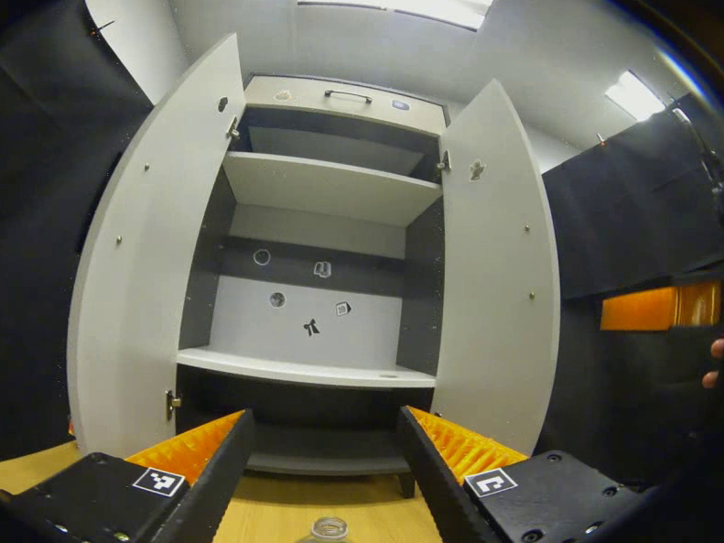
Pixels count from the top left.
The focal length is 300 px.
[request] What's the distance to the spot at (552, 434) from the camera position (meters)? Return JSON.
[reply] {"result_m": 0.793}
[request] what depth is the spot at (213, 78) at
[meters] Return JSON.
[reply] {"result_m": 0.316}
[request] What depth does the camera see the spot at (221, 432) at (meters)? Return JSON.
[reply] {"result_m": 0.104}
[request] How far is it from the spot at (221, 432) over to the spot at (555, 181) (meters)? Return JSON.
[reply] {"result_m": 1.429}
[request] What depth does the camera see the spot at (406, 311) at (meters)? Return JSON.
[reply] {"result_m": 0.712}
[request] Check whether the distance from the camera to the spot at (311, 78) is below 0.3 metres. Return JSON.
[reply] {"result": false}
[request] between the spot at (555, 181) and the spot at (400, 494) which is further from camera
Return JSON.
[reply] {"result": "spot at (555, 181)"}
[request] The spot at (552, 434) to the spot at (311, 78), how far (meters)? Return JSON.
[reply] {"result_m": 1.559}
